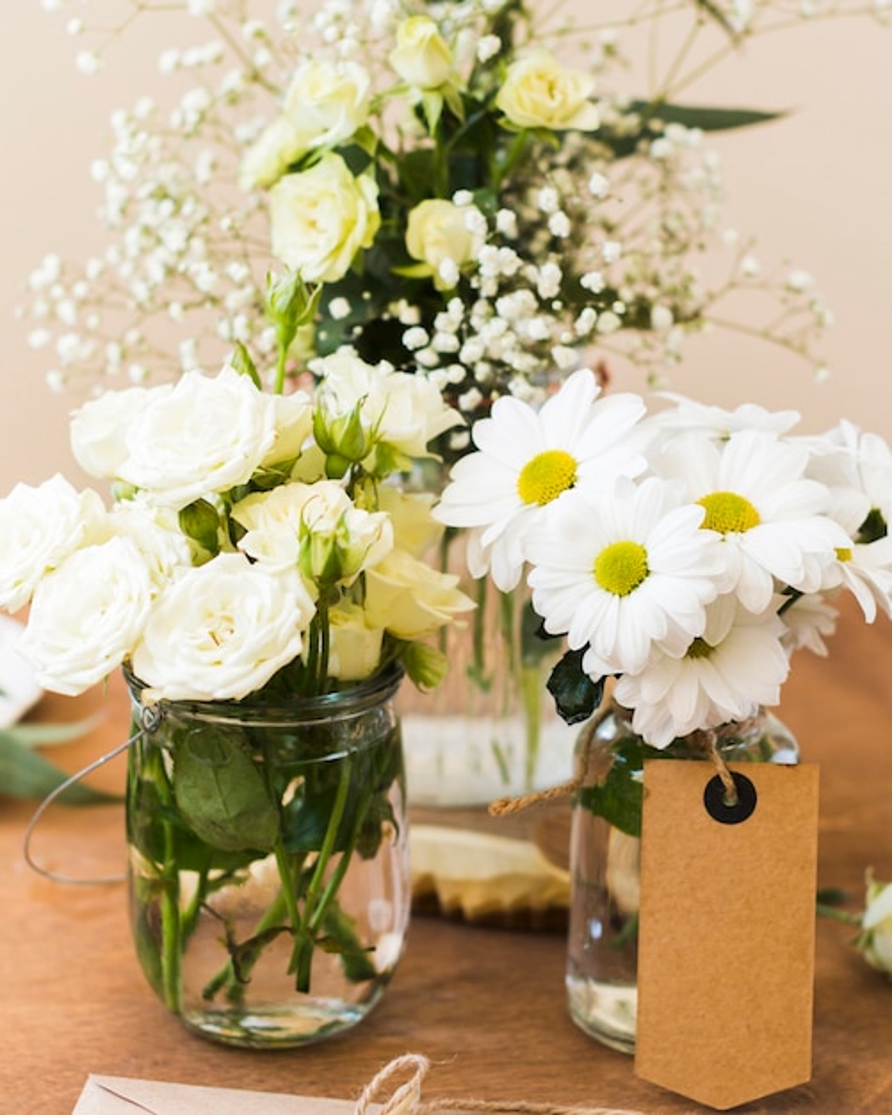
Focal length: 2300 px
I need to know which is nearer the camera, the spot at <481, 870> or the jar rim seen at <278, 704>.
jar rim seen at <278, 704>

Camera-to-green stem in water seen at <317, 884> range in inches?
26.7

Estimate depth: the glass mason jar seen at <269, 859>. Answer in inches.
26.4

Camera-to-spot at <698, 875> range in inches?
26.1

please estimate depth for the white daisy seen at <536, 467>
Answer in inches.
25.8

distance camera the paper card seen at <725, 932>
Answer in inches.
26.2

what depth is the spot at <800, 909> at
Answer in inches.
26.2

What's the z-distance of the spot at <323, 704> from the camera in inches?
25.7

